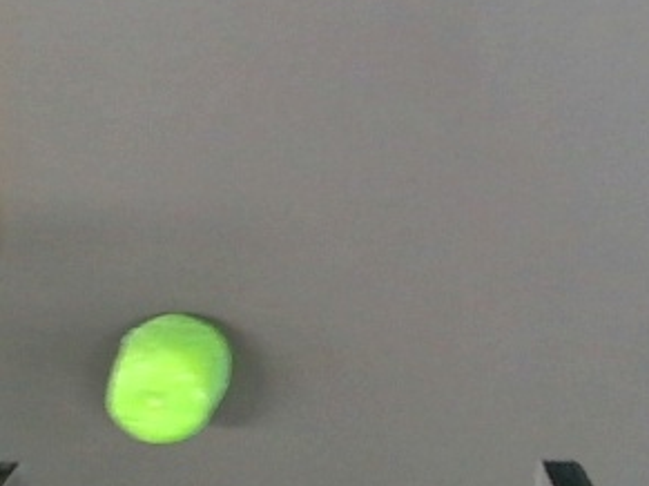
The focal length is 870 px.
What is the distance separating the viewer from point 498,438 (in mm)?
594

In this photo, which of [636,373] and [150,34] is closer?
[150,34]

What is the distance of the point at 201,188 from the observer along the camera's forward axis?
55.1 cm

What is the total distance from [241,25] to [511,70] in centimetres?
16.6

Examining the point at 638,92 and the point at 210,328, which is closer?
the point at 638,92

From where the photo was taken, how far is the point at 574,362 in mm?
574

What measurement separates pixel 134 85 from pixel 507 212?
247mm

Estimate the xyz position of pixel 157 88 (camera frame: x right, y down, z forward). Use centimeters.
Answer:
(-10.4, -9.7, 53.3)

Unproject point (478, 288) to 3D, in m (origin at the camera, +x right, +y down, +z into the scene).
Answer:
(0.099, 0.029, 0.562)

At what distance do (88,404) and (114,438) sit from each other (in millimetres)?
31

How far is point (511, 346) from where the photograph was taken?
1.881 ft

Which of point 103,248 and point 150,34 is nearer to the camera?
point 150,34

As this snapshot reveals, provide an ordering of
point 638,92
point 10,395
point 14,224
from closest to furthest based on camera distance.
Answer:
point 638,92
point 14,224
point 10,395

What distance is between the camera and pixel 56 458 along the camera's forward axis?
618 mm

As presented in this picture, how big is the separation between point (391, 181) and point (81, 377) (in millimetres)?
253

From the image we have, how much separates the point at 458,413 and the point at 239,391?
14.8 cm

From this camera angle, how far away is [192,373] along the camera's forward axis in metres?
0.534

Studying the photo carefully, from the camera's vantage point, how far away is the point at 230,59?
0.525 metres

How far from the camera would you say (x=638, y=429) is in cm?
58.6

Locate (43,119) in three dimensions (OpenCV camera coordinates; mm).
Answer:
(-179, -79, 543)

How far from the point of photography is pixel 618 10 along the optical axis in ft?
1.651

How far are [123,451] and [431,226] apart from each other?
0.268m

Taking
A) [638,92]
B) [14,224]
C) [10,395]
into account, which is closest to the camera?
[638,92]
